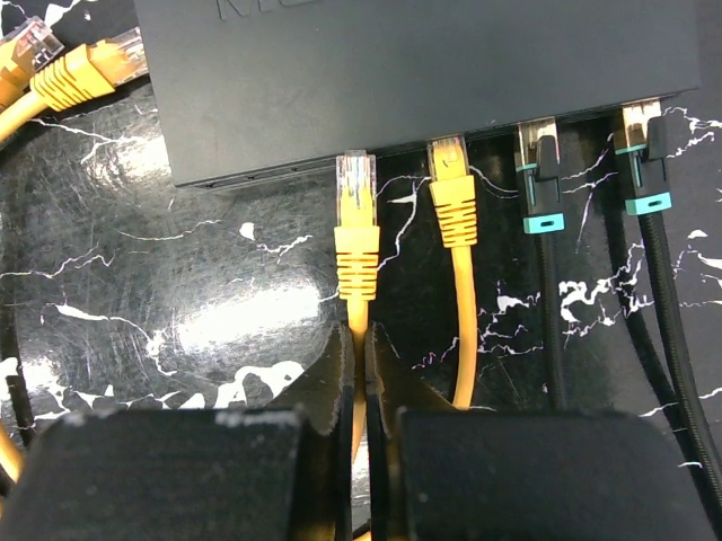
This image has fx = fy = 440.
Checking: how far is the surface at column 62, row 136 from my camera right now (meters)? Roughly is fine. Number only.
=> 0.16
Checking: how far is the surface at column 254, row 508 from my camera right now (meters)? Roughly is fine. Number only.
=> 0.04
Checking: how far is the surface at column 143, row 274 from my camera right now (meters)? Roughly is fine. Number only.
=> 0.16
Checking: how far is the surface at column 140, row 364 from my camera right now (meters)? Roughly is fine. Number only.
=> 0.17
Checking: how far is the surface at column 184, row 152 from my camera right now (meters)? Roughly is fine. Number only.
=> 0.13
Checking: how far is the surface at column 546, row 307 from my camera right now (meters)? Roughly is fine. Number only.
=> 0.15
